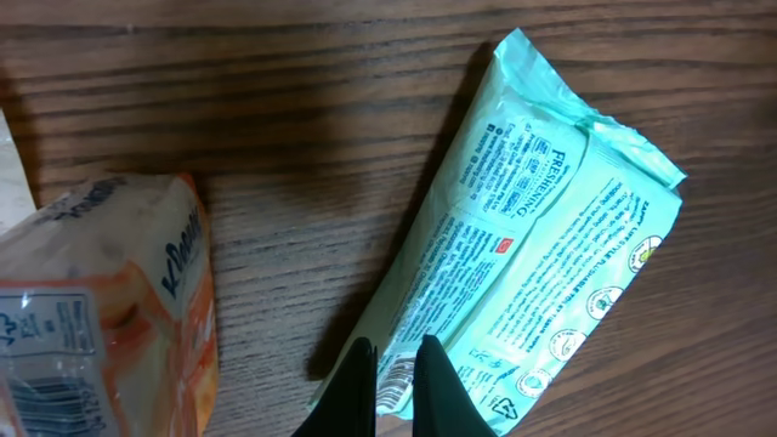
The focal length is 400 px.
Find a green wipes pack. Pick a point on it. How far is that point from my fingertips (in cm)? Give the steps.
Where the fingertips would meet: at (387, 359), depth: about 9.5 cm
Green wipes pack: at (540, 228), depth: about 11.1 cm
Ahead = object depth - fingertip depth = 11.1 - 9.5 = 1.6 cm
Right of the fingertips: about 4.3 cm
Down from the fingertips: about -3.1 cm
Distance = sqrt(ahead^2 + right^2 + down^2) = sqrt(1.6^2 + 4.3^2 + (-3.1)^2) = 5.5 cm
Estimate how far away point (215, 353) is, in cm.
12.0
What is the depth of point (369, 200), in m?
0.12
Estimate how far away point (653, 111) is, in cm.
13.3
